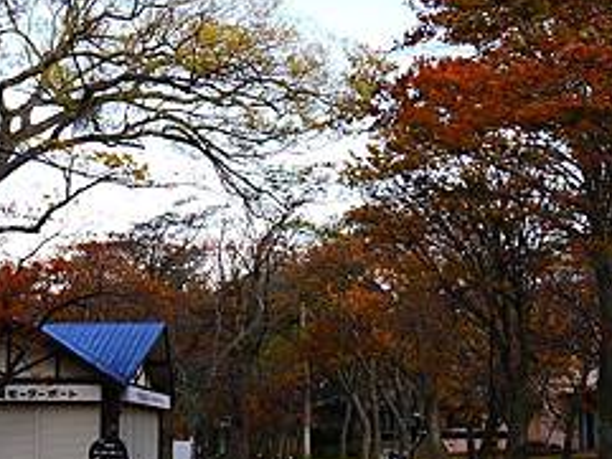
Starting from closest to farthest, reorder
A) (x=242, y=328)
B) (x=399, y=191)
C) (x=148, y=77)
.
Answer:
(x=148, y=77), (x=399, y=191), (x=242, y=328)

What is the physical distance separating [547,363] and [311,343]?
16.5 metres

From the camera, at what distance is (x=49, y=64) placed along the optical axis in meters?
22.8

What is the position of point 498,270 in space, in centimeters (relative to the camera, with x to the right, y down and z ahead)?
(357, 75, 2995)

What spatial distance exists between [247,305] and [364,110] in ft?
110

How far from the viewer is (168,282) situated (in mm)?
55582

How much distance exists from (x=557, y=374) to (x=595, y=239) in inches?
1067

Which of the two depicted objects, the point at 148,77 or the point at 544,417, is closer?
the point at 148,77

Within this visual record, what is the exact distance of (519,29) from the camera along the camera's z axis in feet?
57.0

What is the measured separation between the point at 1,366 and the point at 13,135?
52.0 feet

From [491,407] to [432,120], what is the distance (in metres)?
18.5

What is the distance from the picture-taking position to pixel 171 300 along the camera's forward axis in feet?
163

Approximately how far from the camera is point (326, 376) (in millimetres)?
73691

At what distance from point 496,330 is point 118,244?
15.6 m

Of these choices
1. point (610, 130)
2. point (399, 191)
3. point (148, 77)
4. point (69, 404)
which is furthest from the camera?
point (69, 404)

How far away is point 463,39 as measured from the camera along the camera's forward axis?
16652 millimetres

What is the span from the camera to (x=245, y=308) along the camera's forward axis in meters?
56.8

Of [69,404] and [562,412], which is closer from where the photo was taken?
[69,404]

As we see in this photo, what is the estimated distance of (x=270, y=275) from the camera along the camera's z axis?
5548 cm

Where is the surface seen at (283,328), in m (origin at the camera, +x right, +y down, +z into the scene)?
(-0.92, 3.93, 64.00)

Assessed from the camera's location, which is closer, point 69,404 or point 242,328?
point 69,404

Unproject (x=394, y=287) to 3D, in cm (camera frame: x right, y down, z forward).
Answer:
(247, 162, 4491)

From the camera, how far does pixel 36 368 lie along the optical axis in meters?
38.4
